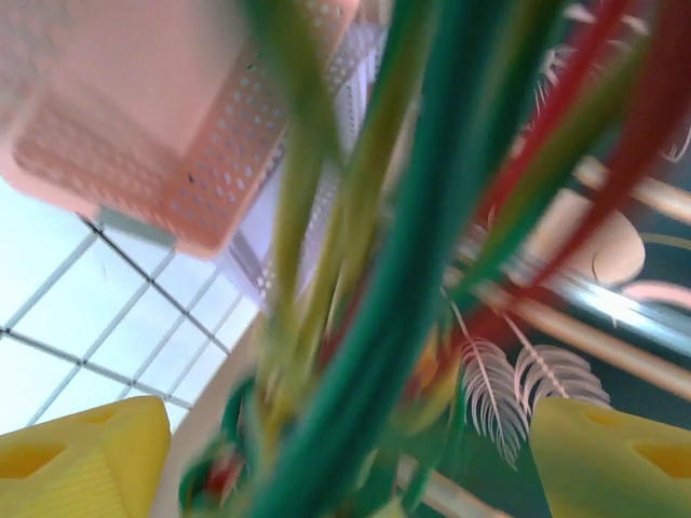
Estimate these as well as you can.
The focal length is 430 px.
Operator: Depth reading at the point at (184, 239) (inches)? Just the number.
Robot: 13.3
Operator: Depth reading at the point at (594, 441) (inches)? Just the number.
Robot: 2.8
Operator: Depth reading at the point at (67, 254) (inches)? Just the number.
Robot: 13.4
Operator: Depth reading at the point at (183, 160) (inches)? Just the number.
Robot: 15.9
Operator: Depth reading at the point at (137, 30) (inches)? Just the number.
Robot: 12.0
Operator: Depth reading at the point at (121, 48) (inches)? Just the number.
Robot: 11.8
